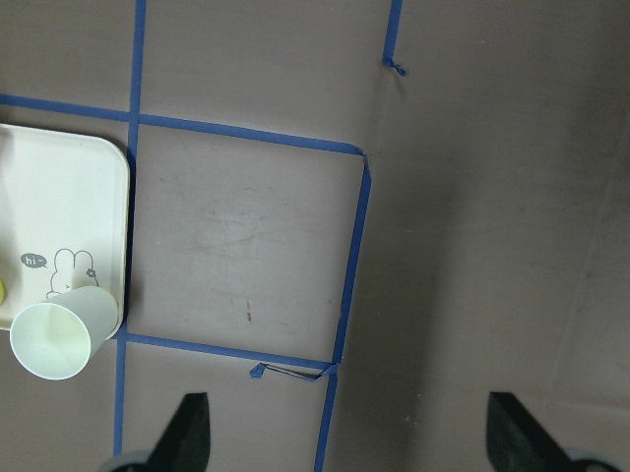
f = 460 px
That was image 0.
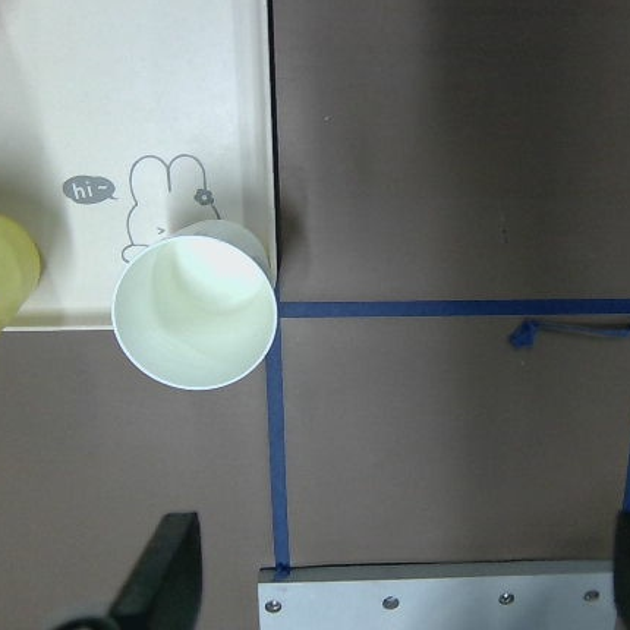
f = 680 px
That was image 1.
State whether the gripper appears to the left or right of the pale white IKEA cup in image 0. right
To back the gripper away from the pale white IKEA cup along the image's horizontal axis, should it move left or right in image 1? right
